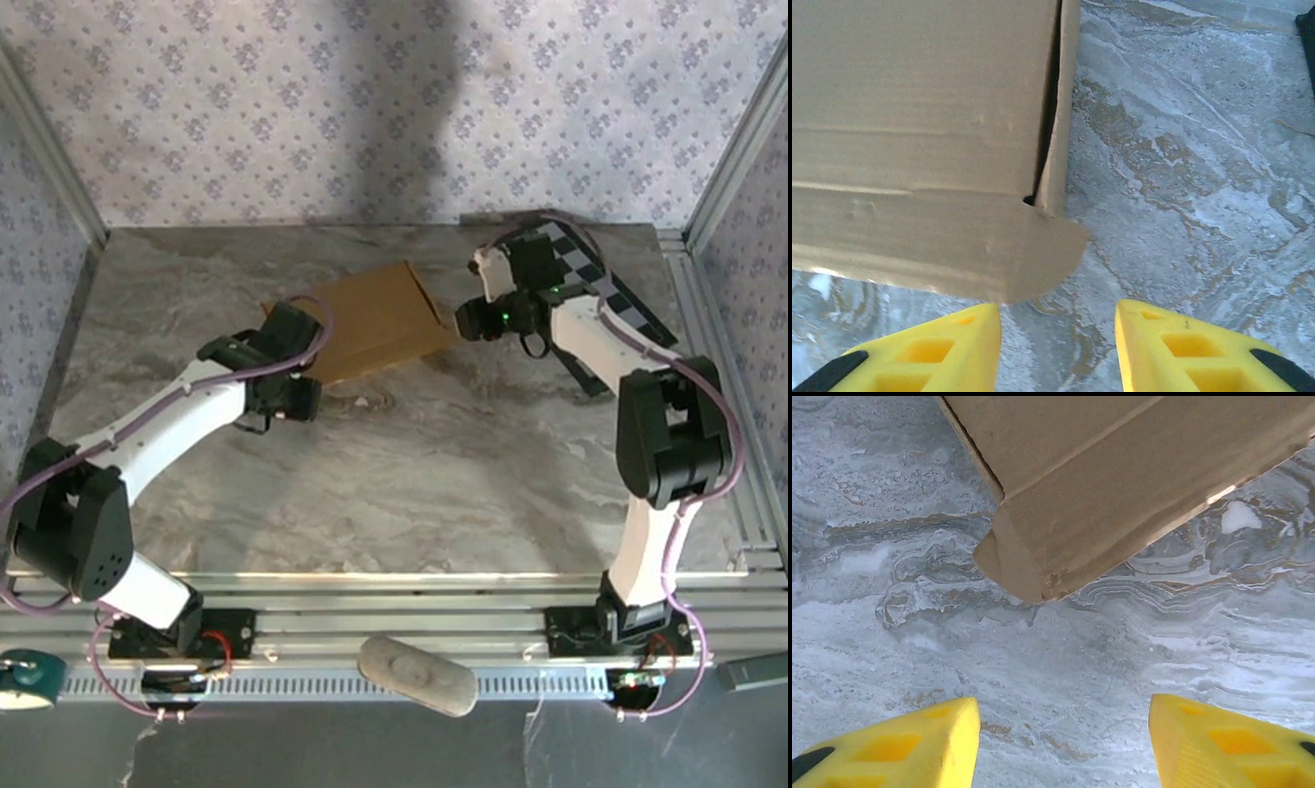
1. teleop check: sideways distance from claw to the box near (923,131) (centimeters)?
left: 7.5
2. Up or down, and how much, to bring the fingers in line with the box near (923,131) in the wrist camera picture (centimeters)?
up: 2.9
3. Along the line the hand is pointing, how far ahead of the fingertips does the box near (923,131) lie (centimeters)?
10.9
